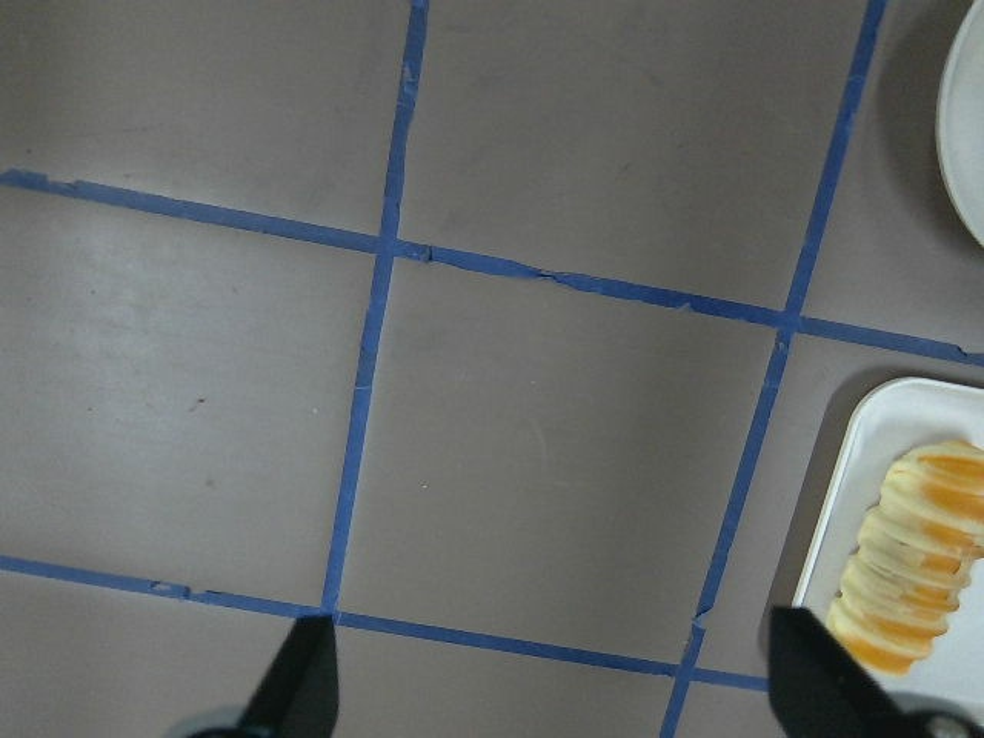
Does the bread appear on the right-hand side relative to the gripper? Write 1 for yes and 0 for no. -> 1
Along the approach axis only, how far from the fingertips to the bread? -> 242 mm.
